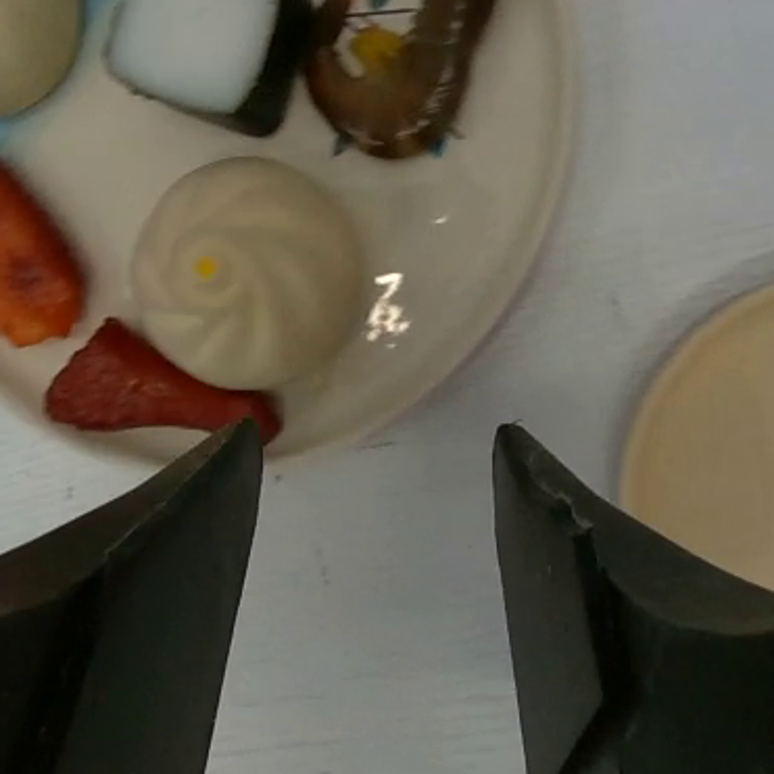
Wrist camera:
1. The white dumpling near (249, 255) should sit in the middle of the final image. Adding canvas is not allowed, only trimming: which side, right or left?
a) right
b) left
a)
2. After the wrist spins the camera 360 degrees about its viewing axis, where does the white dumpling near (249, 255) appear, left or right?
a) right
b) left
b)
